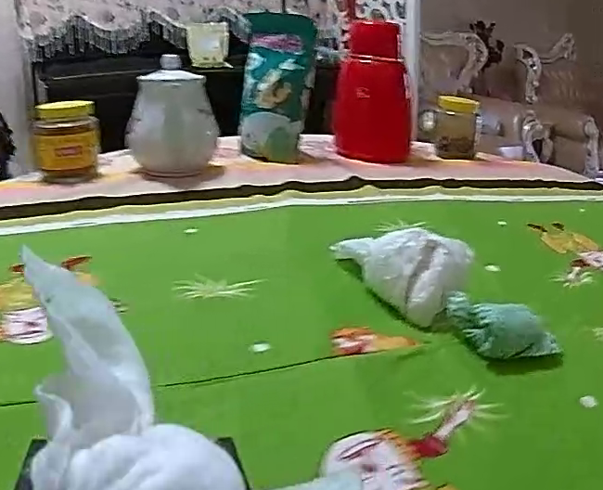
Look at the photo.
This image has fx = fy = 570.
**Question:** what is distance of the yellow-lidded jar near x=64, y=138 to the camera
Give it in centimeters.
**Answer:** 73.1

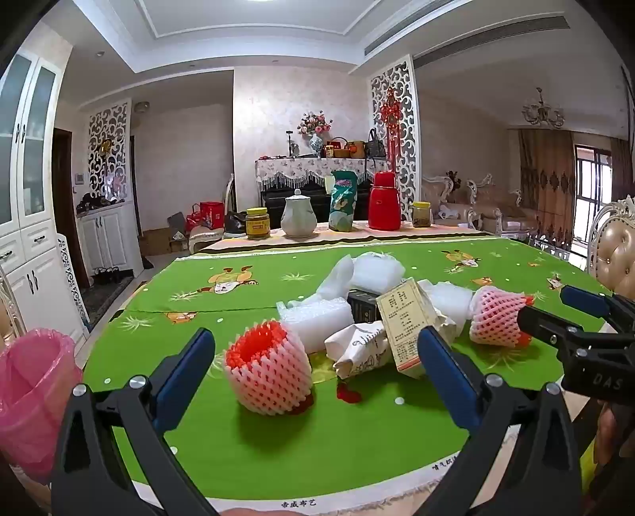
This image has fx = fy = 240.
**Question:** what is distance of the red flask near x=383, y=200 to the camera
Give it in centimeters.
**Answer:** 92.5

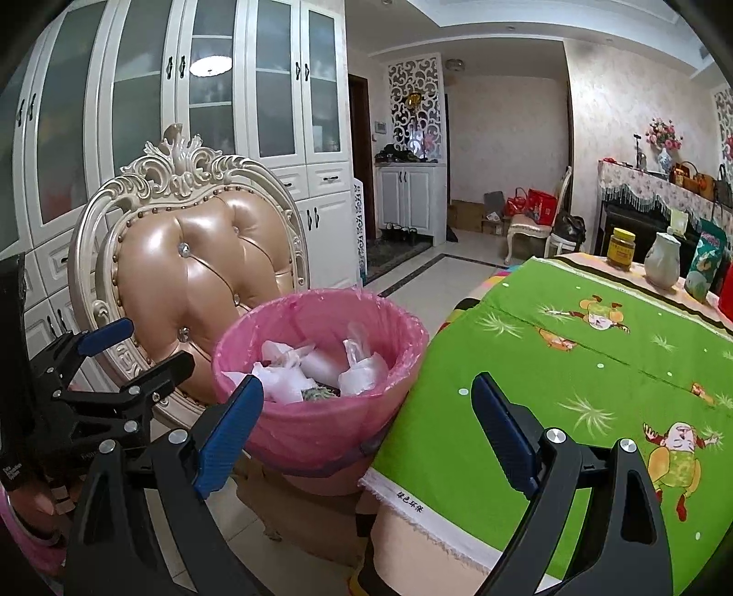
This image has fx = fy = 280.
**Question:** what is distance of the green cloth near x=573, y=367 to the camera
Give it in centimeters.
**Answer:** 28.5

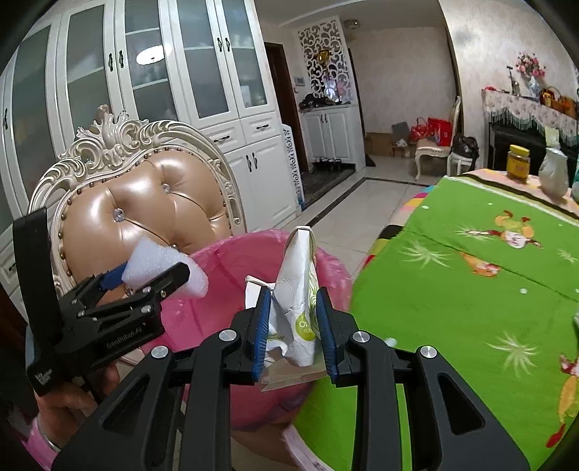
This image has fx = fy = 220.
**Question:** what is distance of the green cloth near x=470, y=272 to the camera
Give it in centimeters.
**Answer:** 22.2

